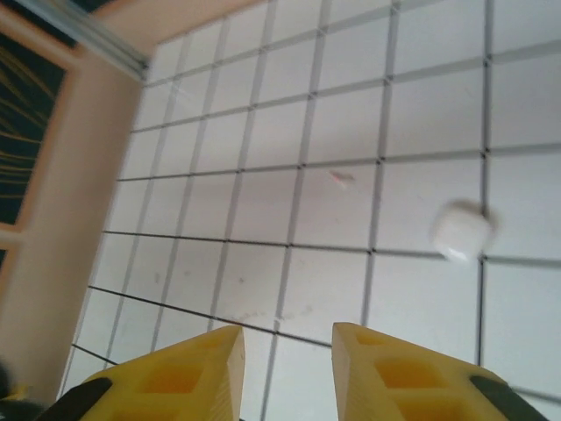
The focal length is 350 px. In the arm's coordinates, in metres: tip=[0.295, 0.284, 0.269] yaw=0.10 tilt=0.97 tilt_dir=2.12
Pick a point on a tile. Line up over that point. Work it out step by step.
Tile: at (417, 189)
Where the gripper would land: (452, 343)
Offset right in the image ≈ -0.006 m
Offset up in the image ≈ 0.145 m
Image right, in the arm's axes = (cos(yaw), sin(yaw)) = (cos(0.10), sin(0.10)) = (0.995, 0.100)
Image up, in the arm's axes = (-sin(yaw), cos(yaw)) = (-0.100, 0.995)
Move = offset right · image right + offset up · image up = -0.006 · (0.995, 0.100) + 0.145 · (-0.100, 0.995) = (-0.020, 0.144) m
Goal = tip + move = (0.295, 0.284) + (-0.020, 0.144) = (0.275, 0.428) m
Distance to move = √((-0.020)² + 0.144²) = 0.145 m
Lined up to begin with (within 0.02 m)? 0.145 ≥ 0.02, so no
